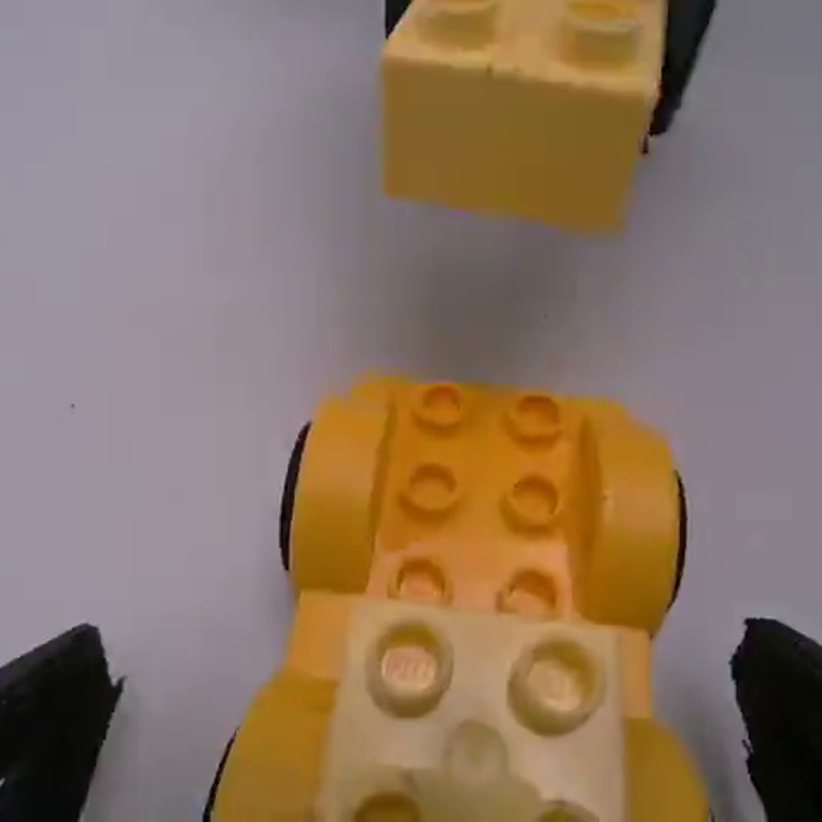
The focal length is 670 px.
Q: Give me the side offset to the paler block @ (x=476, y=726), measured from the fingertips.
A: Right by 0.6 cm
